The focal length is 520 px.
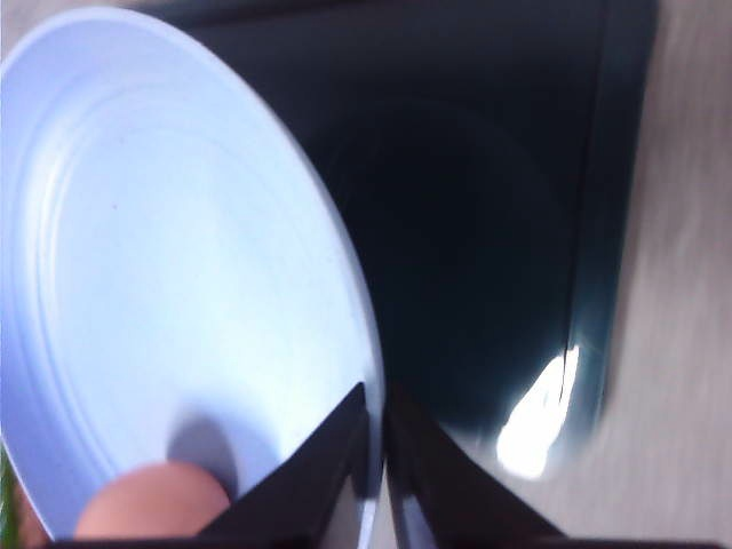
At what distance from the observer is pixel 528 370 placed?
0.170 m

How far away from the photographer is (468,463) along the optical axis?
8.4cm

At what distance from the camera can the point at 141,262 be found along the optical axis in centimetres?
18.0

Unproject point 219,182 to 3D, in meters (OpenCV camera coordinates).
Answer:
(-0.045, -0.026, 0.150)

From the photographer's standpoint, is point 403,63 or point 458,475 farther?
point 403,63

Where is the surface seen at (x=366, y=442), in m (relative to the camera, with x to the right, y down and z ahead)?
(-0.002, 0.032, 0.099)

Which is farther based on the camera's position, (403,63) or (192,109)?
(403,63)

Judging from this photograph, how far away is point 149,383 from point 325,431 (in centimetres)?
12.0

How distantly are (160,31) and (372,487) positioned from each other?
119 millimetres

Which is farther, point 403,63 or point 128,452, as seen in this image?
point 128,452

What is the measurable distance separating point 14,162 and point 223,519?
17.4cm

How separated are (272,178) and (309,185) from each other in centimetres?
4.0

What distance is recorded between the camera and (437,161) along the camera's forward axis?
17.4 cm

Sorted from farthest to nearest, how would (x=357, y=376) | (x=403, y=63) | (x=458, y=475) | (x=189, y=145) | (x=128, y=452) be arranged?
(x=128, y=452), (x=403, y=63), (x=189, y=145), (x=357, y=376), (x=458, y=475)

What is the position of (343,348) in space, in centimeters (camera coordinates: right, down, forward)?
(-0.8, 1.9, 13.4)

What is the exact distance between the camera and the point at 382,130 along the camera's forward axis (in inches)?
7.20

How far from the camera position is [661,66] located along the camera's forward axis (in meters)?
0.144

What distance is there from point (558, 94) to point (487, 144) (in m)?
0.025

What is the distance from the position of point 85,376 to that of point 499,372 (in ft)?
0.527

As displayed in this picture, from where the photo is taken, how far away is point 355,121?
188mm

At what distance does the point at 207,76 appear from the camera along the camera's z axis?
135 millimetres

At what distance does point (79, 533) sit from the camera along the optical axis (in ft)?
0.557

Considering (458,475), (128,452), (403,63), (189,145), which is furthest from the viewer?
(128,452)
